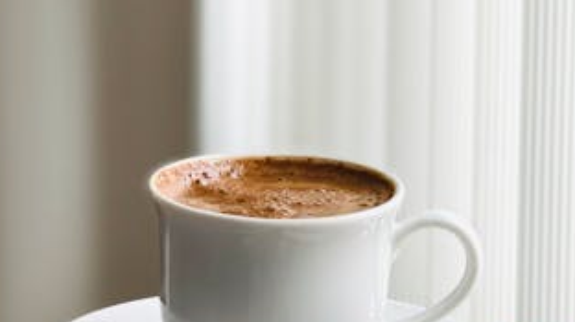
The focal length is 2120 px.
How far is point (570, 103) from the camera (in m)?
0.71
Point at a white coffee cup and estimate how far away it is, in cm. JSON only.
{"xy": [286, 299], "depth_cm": 55.4}
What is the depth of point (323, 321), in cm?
55.7
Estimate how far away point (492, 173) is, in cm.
78.7
